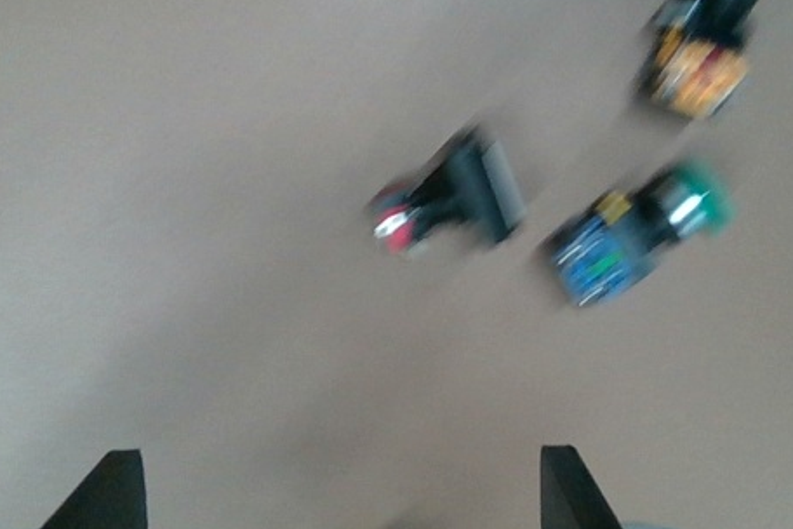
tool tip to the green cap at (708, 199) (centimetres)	22.5
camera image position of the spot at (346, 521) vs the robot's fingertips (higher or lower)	lower
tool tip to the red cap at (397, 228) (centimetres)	16.4
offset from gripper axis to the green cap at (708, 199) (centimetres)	right: 16.0, up: 4.9
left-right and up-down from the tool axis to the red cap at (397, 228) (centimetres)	right: 1.6, up: 3.4
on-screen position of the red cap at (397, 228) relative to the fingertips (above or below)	above
